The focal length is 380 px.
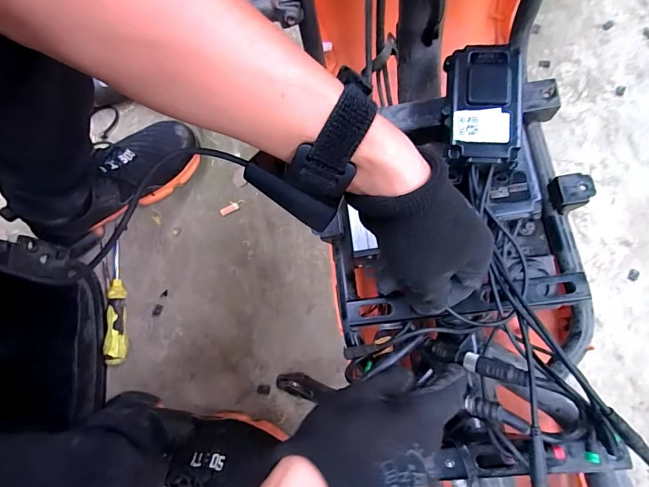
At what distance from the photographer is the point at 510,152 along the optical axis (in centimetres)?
31.0

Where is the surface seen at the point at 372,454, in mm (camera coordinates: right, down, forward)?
(27, 119, 213)

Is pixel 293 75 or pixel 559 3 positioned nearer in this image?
pixel 293 75

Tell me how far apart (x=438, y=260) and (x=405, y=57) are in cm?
22.8

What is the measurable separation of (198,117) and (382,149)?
0.331ft

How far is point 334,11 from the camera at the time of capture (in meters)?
0.464

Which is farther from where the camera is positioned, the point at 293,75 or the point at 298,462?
the point at 298,462

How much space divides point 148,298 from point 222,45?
48.7 cm

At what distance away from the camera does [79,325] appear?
541mm

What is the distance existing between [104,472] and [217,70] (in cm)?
30.0

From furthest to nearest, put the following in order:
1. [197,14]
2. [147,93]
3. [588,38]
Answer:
[588,38] > [147,93] > [197,14]

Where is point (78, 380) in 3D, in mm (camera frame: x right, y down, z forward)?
(-341, 189, 524)

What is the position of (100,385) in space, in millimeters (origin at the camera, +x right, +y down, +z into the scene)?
(-317, 200, 535)

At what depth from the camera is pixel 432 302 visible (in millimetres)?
261

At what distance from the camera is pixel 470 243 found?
0.765ft

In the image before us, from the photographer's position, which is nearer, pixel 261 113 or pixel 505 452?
pixel 261 113

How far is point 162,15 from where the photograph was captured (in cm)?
16.7

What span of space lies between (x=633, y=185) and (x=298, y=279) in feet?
1.827

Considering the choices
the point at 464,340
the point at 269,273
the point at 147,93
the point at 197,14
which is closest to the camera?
the point at 197,14

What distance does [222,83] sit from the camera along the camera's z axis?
0.183 meters

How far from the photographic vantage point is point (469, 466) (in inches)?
11.26

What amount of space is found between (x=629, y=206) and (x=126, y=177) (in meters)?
0.767

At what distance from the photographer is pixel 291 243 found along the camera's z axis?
0.597 metres
